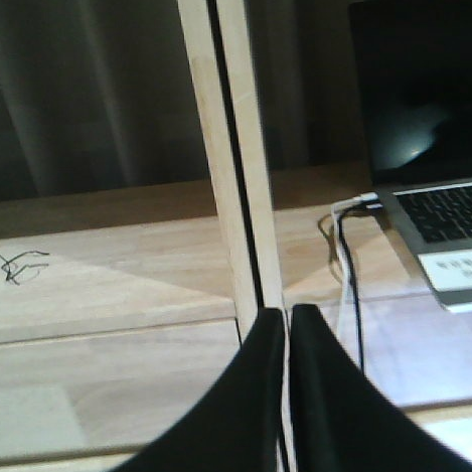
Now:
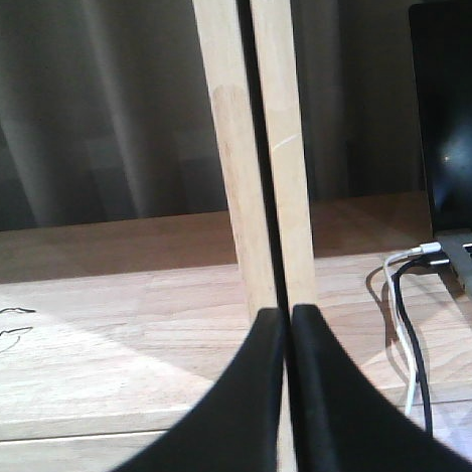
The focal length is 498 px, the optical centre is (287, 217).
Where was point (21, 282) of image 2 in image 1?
[34, 235]
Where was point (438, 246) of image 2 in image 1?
[374, 195]
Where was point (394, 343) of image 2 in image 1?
[335, 261]
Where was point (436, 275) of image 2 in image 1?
[372, 217]
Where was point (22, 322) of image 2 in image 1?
[40, 261]
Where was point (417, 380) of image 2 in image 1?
[349, 282]
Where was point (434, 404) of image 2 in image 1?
[363, 301]
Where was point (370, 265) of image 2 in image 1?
[322, 212]
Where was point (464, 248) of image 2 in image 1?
[394, 195]
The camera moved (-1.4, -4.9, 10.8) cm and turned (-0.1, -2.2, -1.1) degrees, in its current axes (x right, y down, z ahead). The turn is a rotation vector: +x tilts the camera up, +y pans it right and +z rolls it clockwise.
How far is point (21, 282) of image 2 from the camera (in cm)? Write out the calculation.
Match in image 1: (34, 235)
Lens distortion: small
Without the rotation = (34, 235) rotated by (0.1, 2.2, 1.1) degrees = (57, 229)
Shift in y = 229 - 282 = -53 px
Pixels from centre = 229 - 217 = 12 px
Depth = (focal length * move down - pixels from centre * move ahead) / shift = (498 * (-4.9) - 12 * 10.8) / (-53) = (-2440.2 - 129.6) / (-53) = -2569.8 / (-53) = 48.5 cm
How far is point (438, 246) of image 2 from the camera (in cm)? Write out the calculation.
Match in image 1: (374, 195)
Lens distortion: small
Without the rotation = (374, 195) rotated by (0.1, 2.2, 1.1) degrees = (394, 196)
Shift in y = 196 - 246 = -50 px
Pixels from centre = 196 - 217 = -21 px
Depth = (focal length * move down - pixels from centre * move ahead) / shift = (498 * (-4.9) - (-21) * 10.8) / (-50) = (-2440.2 - (-226.8)) / (-50) = -2213.4 / (-50) = 44.3 cm
